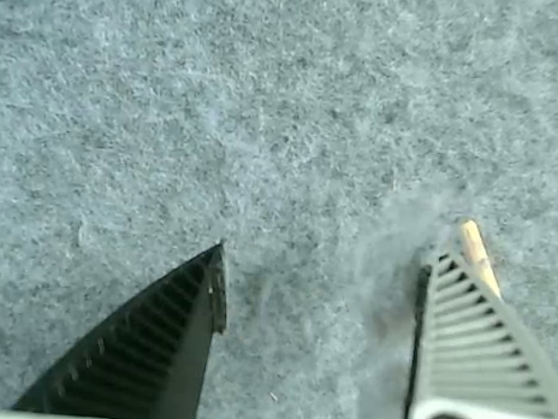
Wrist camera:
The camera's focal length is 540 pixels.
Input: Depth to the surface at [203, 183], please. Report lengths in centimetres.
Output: 14.8 centimetres.
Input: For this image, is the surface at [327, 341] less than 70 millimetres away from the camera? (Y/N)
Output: N.
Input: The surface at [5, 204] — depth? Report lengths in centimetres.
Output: 14.5 centimetres.
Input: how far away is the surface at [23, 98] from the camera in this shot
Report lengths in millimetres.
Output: 138 millimetres.
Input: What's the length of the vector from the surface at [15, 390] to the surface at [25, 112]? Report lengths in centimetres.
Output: 8.1 centimetres.
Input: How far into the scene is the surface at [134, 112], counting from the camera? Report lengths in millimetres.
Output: 141 millimetres.
